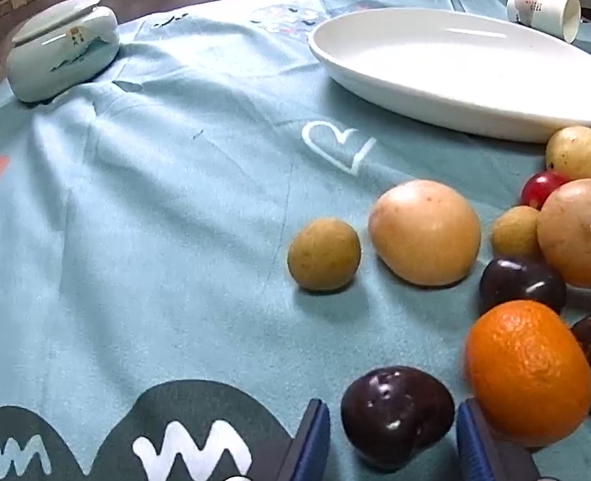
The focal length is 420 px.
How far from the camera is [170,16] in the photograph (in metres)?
0.487

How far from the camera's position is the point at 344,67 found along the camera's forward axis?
233mm

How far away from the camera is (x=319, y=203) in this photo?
19.9 cm

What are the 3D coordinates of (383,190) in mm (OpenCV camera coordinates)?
(42, -24, 198)

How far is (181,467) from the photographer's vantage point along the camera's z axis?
0.115 m

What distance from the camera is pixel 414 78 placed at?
29.3 cm

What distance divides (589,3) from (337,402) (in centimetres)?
154.9

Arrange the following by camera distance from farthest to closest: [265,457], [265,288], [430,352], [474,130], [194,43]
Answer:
[194,43], [474,130], [265,288], [430,352], [265,457]

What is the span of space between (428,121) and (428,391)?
0.166 meters

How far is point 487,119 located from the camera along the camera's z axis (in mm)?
198

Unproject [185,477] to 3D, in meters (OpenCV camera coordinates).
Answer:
(-0.038, 0.071, 0.113)

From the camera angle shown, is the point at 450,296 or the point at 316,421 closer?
the point at 316,421

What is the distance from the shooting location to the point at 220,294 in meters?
0.165

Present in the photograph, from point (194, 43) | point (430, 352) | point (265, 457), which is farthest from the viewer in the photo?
point (194, 43)

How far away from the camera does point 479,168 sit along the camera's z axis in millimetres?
207

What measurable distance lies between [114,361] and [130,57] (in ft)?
1.256

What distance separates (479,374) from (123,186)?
205mm

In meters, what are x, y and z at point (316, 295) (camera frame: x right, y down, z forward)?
(0.008, 0.021, 0.160)

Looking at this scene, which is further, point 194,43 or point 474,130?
point 194,43

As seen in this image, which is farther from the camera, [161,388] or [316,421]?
[161,388]

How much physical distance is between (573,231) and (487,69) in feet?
0.825

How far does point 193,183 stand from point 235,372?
0.115 m

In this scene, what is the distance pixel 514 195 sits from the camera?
0.194 m
